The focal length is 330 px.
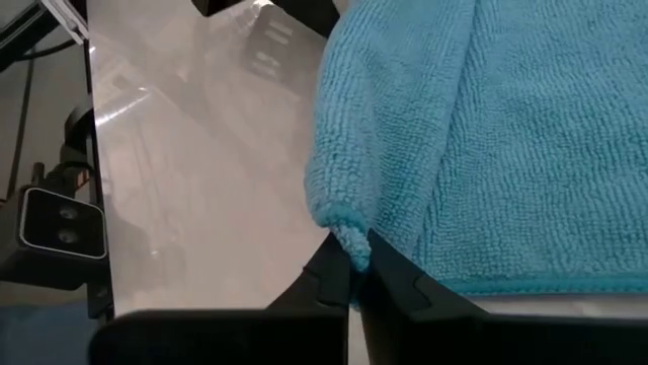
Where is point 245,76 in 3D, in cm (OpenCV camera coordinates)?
(-5.5, -7.5, 22.9)

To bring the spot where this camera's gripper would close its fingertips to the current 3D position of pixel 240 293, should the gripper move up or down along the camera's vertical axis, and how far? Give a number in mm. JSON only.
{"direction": "down", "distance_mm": 34}

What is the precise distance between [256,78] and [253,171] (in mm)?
74

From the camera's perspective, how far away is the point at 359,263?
0.084 metres

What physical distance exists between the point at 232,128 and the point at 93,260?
0.113 metres

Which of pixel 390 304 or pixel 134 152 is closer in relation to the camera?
pixel 390 304

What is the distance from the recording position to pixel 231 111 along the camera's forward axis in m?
0.219

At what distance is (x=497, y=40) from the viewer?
0.542 feet

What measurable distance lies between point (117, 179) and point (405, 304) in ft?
0.785

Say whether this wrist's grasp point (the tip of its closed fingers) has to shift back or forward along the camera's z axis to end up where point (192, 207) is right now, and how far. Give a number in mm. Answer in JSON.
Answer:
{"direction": "forward", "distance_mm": 85}

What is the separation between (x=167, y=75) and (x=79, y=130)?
0.346ft

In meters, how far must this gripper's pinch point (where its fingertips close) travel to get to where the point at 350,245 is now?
0.021

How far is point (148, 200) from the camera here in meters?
0.212

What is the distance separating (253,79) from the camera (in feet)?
0.735

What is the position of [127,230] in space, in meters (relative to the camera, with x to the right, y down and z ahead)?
(-0.124, 0.029, 0.205)

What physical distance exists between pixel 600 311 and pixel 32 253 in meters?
0.254

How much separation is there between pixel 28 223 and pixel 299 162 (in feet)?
0.486

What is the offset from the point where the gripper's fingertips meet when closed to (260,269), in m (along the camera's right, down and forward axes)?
(-0.041, 0.022, 0.049)

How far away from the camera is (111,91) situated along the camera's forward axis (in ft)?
0.976

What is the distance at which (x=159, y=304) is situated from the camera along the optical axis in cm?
17.2

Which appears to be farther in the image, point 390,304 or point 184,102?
point 184,102

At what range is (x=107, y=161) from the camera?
250mm

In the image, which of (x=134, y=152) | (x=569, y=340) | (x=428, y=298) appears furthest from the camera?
(x=134, y=152)

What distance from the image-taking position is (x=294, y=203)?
16.7 cm

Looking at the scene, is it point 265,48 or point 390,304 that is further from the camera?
point 265,48

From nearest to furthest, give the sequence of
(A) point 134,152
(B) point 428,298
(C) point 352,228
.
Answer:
(B) point 428,298, (C) point 352,228, (A) point 134,152

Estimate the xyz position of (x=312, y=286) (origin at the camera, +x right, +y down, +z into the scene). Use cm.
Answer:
(-0.2, 2.1, 6.6)
